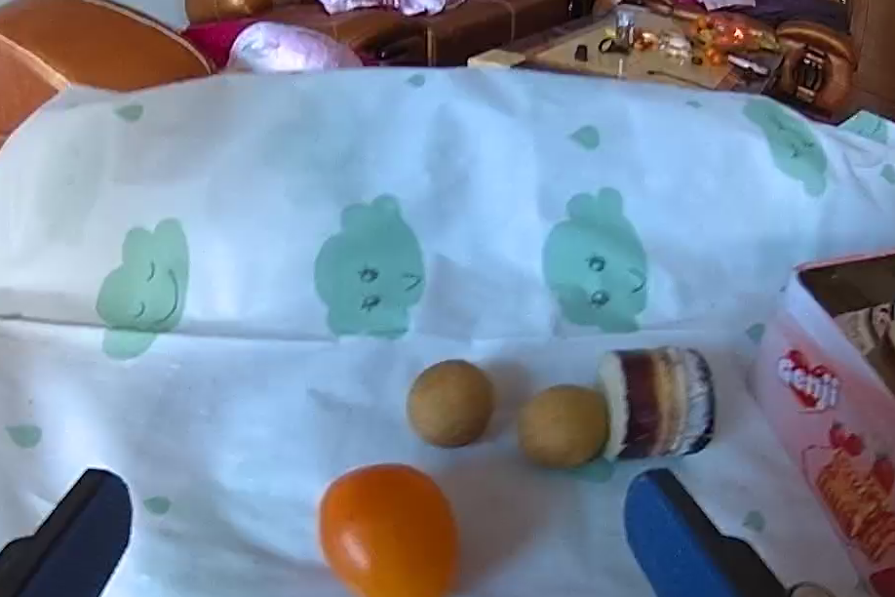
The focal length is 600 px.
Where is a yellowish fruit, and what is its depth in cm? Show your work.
Pixel: (449, 405)
Edge pixels: (450, 360), (450, 447)
Apparent size = 447 - 360 = 87 px
Real size: about 2.6 cm
Depth = focal length * real size / apparent size = 600 * 2.6 / 87 = 17.9 cm
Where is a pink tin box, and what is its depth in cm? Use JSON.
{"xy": [801, 392], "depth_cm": 15.7}
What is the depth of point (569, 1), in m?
2.939
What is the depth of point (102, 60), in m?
0.930
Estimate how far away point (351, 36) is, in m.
1.814
